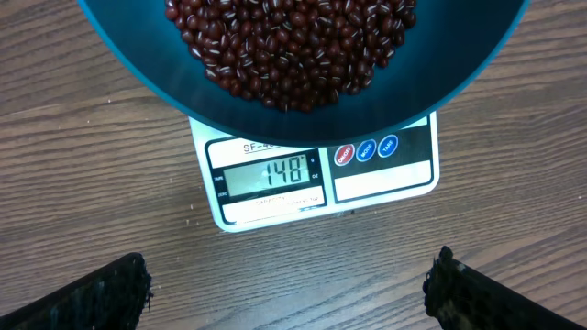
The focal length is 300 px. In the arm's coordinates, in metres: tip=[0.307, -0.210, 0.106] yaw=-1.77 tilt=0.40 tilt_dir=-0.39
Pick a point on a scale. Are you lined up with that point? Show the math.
Scale: at (273, 184)
Going straight down, the gripper lands at: (281, 207)
Gap right in the picture ≈ -0.005 m
Gap up in the picture ≈ 0.015 m
Picture right, in the arm's axes = (cos(yaw), sin(yaw)) = (cos(-1.77), sin(-1.77)) = (-0.198, -0.980)
Picture up, in the arm's axes = (-sin(yaw), cos(yaw)) = (0.980, -0.198)
Move = gap right × picture right + gap up × picture up = -0.005 × (-0.198, -0.980) + 0.015 × (0.980, -0.198) = (0.016, 0.002) m
Target = tip + move = (0.307, -0.210) + (0.016, 0.002) = (0.323, -0.208) m
Length of the move = √(0.016² + 0.002²) = 0.016 m
Lined up (within 0.02 m)? 0.016 < 0.02, so yes
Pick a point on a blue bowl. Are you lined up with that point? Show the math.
Blue bowl: at (459, 35)
Going straight down, the gripper lands at: (281, 207)
Gap right in the picture ≈ 0.072 m
Gap up in the picture ≈ 0.087 m
Picture right, in the arm's axes = (cos(yaw), sin(yaw)) = (cos(-1.77), sin(-1.77)) = (-0.198, -0.980)
Picture up, in the arm's axes = (-sin(yaw), cos(yaw)) = (0.980, -0.198)
Move = gap right × picture right + gap up × picture up = 0.072 × (-0.198, -0.980) + 0.087 × (0.980, -0.198) = (0.071, -0.088) m
Target = tip + move = (0.307, -0.210) + (0.071, -0.088) = (0.378, -0.298) m
Length of the move = √(0.071² + (-0.088)²) = 0.113 m
Lined up (within 0.02 m)? 0.113 ≥ 0.02, so no
